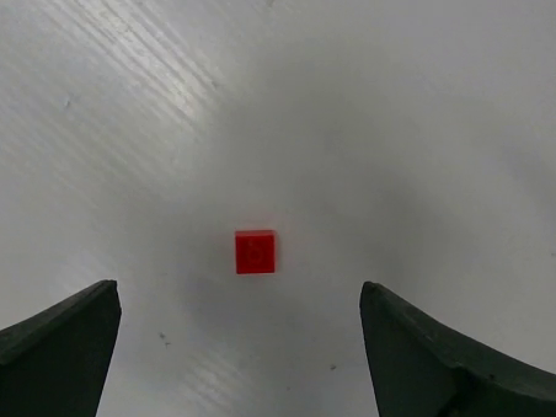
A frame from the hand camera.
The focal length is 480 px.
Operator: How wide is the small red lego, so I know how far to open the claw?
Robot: about 0.016 m
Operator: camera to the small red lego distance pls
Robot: about 0.197 m
